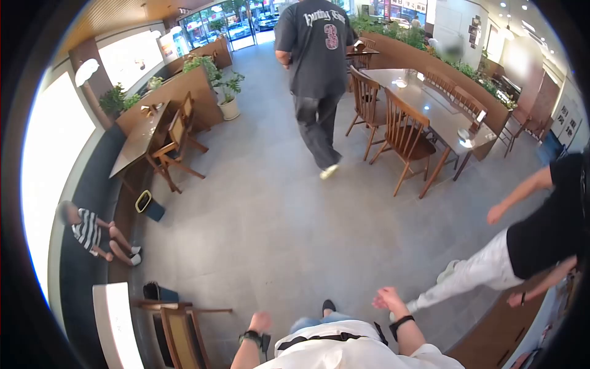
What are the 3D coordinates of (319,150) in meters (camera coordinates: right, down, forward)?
(0.080, -0.294, 1.436)

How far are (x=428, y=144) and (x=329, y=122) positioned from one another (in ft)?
2.851

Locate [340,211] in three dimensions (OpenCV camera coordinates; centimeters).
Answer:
(23.9, 18.1, 143.6)

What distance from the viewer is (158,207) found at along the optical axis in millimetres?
1563

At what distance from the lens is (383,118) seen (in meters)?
1.902

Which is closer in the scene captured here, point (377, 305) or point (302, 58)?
point (377, 305)

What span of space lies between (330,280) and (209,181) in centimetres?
148.4

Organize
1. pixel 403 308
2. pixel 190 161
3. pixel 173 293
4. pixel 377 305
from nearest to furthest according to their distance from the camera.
pixel 403 308 < pixel 377 305 < pixel 173 293 < pixel 190 161

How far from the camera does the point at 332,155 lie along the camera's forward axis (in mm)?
1481

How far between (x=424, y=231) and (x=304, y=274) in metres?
1.023

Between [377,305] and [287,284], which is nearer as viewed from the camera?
[377,305]

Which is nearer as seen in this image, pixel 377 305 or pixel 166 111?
pixel 377 305

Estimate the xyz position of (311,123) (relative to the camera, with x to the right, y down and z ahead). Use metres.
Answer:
(0.019, -0.494, 1.393)

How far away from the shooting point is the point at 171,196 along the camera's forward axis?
1.683 m

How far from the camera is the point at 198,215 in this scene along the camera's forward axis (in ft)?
4.946

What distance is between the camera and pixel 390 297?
0.488 meters

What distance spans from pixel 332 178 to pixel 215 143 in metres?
1.469

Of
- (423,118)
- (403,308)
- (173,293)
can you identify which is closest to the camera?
(403,308)

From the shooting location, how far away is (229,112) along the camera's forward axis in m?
2.224

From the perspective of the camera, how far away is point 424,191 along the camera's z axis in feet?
4.790

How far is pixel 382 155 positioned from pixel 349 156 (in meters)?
0.359

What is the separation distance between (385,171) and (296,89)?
1100mm

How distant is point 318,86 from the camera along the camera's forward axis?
1.079 meters
